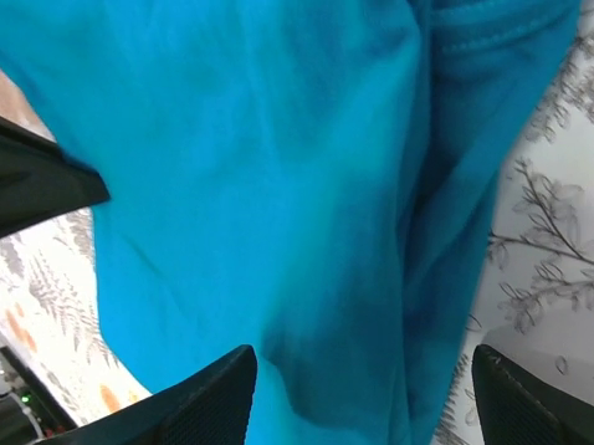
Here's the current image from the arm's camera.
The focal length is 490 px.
How far forward is the blue fabric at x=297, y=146, measured from the fingertips along where the gripper points? 1.1 inches
need to line the fingers up with the blue fabric, which way, left or right? Left
